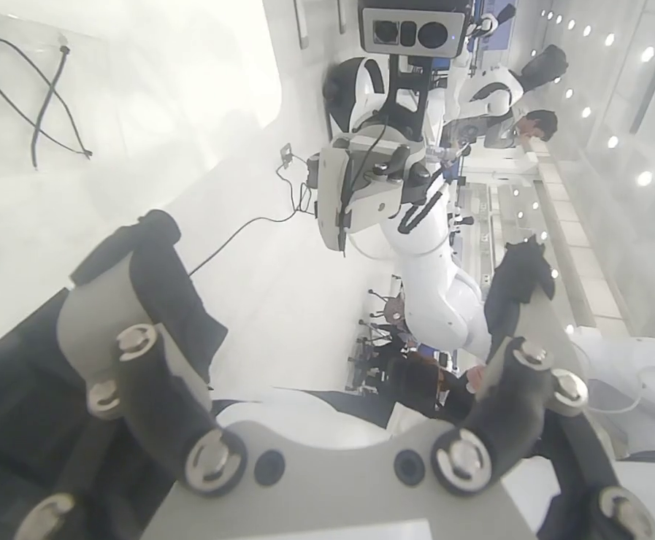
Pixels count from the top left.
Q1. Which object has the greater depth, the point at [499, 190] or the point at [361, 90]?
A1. The point at [499, 190].

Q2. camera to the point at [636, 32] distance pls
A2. 401.0 centimetres.

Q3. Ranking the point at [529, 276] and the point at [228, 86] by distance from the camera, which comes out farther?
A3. The point at [228, 86].

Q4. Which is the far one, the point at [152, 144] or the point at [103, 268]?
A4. The point at [152, 144].

